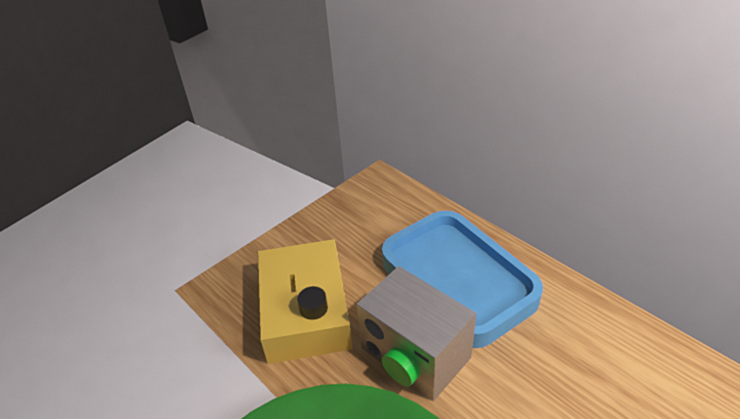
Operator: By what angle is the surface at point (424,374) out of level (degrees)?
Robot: 90 deg
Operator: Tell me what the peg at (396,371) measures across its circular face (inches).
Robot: 1.3 inches
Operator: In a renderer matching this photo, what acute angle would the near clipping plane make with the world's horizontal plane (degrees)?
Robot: 48 deg
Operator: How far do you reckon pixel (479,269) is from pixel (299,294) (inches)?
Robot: 7.7 inches
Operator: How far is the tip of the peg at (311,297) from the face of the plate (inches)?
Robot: 0.6 inches
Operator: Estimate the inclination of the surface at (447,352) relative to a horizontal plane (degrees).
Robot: 89 deg
